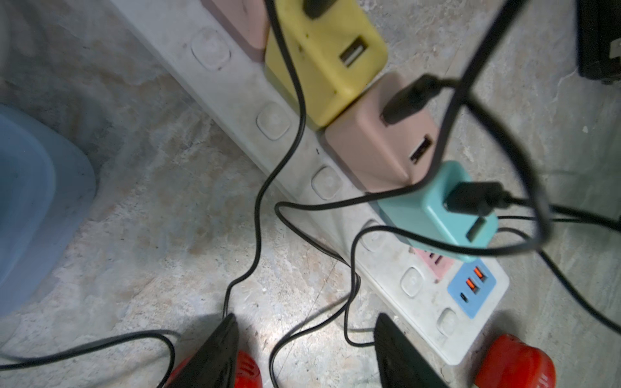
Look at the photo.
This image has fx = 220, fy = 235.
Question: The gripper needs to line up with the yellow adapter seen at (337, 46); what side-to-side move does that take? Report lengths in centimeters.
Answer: Around 1.0 centimeters to the right.

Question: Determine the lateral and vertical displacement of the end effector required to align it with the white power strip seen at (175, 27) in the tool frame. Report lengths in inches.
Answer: Move the gripper 2.4 inches to the left and 4.3 inches up.

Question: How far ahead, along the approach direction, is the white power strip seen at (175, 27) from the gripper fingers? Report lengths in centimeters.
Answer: About 6.3 centimeters, forward only.

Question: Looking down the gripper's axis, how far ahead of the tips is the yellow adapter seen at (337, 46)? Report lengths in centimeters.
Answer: 2.6 centimeters.

